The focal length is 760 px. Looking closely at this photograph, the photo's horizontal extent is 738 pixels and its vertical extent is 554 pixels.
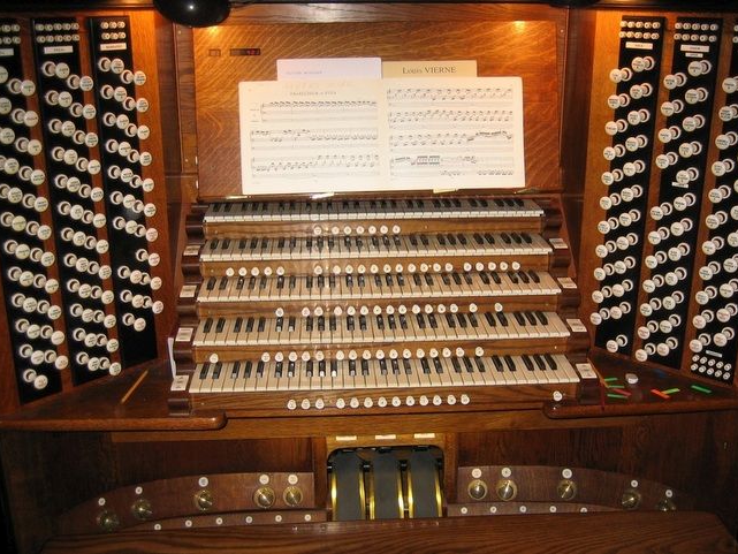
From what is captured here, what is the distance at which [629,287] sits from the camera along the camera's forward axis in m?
2.88

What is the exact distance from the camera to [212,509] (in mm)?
3097

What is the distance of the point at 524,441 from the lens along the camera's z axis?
313cm

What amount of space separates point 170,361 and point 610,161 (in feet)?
5.88

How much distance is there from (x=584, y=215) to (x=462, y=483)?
3.92ft

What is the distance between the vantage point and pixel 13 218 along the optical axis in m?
2.46

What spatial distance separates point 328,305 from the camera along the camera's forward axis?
9.03 feet

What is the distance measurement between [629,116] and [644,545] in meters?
1.47

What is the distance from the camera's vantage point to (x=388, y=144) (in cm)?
286

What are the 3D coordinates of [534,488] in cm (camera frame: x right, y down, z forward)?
(69, 88, 314)

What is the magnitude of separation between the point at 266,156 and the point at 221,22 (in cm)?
50

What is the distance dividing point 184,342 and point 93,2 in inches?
45.2

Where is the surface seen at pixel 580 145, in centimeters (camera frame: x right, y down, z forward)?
(80, -50, 286)

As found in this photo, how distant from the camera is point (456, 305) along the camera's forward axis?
2.76 meters

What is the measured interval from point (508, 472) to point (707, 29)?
1837 mm

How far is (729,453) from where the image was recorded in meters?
2.94

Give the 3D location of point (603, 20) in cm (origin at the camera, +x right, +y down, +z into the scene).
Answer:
(84, -92, 269)

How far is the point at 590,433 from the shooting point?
3.10 m
